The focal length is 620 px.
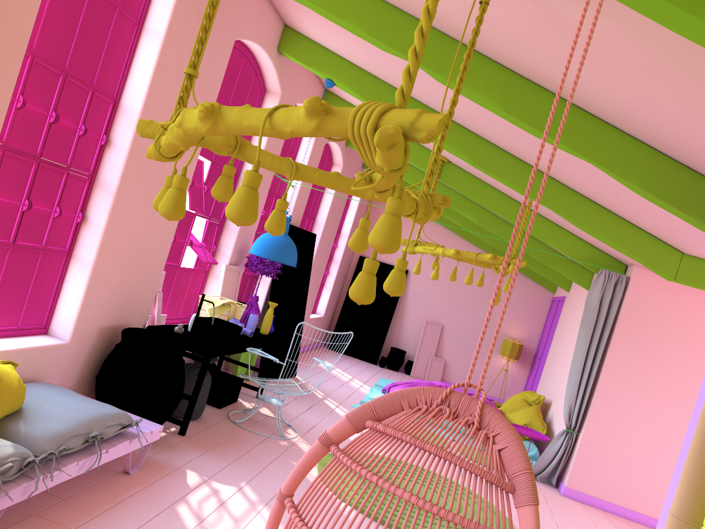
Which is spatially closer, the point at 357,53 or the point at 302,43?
the point at 357,53

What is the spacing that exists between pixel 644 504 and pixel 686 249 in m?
3.43

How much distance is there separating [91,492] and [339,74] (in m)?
4.56

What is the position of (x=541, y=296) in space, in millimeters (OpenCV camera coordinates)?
(4098, 694, 13491)

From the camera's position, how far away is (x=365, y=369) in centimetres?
1252

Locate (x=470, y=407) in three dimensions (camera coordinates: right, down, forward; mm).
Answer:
(340, 412, 1791)

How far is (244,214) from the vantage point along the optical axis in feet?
6.21

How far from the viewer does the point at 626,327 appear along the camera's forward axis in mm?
7496

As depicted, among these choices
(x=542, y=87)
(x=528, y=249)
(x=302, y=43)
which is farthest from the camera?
(x=528, y=249)

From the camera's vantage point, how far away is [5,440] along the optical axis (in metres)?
3.26

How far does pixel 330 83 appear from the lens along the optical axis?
21.6ft

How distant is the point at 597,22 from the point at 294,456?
14.7ft

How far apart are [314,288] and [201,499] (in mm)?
7369

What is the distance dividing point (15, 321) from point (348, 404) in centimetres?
534

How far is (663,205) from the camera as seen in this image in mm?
4077

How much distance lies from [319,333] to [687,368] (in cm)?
757

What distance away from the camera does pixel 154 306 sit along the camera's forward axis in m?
6.09

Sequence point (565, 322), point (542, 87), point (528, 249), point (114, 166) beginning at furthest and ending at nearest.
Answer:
point (565, 322), point (528, 249), point (114, 166), point (542, 87)

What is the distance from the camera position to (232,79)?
6370mm

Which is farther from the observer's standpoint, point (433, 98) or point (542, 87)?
point (433, 98)

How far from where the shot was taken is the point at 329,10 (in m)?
4.47

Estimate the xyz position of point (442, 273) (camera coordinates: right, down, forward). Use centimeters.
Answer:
(201, 20, 1389)

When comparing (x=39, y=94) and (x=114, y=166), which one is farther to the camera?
(x=114, y=166)
